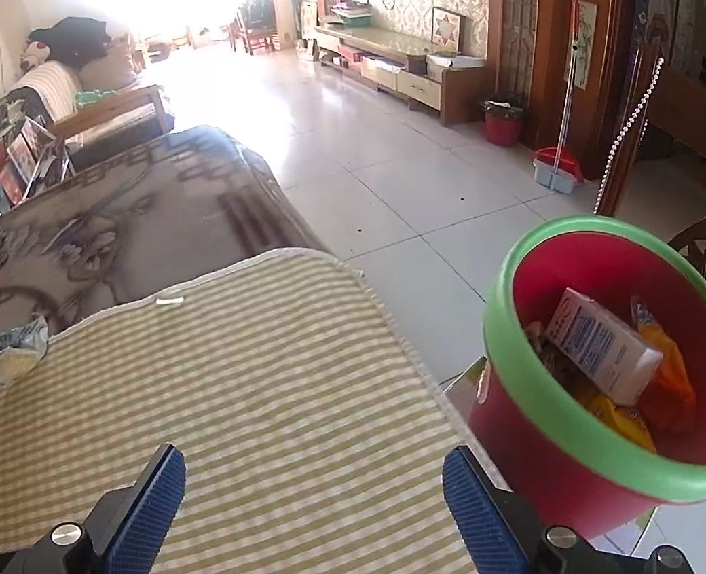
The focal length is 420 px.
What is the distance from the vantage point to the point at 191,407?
263 mm

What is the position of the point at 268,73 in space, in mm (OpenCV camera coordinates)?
(-727, -2012, 3482)

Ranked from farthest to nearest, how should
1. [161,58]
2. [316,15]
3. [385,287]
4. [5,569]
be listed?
[161,58], [316,15], [385,287], [5,569]

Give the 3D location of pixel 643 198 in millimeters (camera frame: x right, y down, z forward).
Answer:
(1601, -543, 1866)

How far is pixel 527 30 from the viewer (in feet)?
6.032

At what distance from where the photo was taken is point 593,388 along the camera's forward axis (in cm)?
31.2

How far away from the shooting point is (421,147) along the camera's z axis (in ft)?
7.165

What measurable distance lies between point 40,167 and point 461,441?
172.0 cm

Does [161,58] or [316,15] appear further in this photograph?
[161,58]

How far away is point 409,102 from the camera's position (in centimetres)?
265.9

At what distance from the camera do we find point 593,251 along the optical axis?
1.096 feet

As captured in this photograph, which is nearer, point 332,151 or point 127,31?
point 332,151

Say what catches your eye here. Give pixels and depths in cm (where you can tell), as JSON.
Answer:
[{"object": "mat", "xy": [286, 432], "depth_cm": 25.0}, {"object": "sofa", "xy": [62, 90]}]

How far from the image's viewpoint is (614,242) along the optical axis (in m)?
0.325

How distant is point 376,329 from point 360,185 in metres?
1.670

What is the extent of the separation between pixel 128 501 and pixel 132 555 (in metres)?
0.013

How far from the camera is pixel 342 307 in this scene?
32.4 centimetres

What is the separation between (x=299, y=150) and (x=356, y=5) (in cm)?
198.4
